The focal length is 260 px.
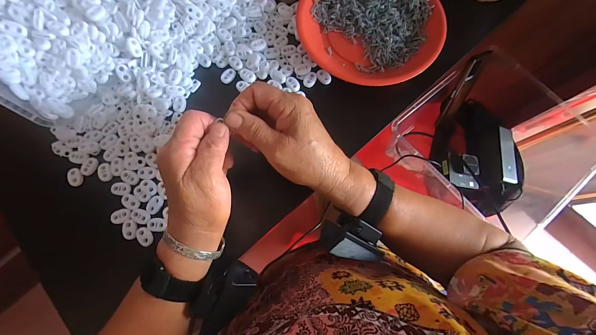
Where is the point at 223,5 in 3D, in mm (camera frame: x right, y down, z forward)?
(-100, -217, 355)

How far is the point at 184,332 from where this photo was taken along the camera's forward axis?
9.49 inches

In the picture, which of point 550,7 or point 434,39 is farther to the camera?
point 550,7

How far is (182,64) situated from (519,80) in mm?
721

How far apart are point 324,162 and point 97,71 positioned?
306 mm

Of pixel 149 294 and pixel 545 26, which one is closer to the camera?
pixel 149 294

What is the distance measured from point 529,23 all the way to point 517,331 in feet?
1.939

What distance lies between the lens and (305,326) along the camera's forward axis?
213mm

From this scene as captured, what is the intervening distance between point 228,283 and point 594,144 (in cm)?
81.2

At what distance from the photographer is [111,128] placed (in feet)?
1.094

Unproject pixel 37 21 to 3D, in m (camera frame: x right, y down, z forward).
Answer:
(-0.289, -0.163, 0.293)

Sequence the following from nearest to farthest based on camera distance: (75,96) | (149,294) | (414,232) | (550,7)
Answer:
(149,294)
(414,232)
(75,96)
(550,7)

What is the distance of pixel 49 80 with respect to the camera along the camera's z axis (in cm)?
30.6

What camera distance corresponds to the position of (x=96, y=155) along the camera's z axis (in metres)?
0.328

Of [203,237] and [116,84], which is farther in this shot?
[116,84]

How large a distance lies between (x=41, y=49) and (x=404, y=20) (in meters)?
0.448

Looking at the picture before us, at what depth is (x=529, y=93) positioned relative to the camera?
1.974 ft

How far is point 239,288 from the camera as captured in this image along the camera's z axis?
0.760ft

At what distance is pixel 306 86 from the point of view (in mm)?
354

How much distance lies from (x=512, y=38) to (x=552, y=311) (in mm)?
563

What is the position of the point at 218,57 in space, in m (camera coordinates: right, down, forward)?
(-0.109, -0.150, 0.360)

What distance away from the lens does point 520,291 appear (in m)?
0.203

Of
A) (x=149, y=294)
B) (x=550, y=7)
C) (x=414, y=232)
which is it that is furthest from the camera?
(x=550, y=7)
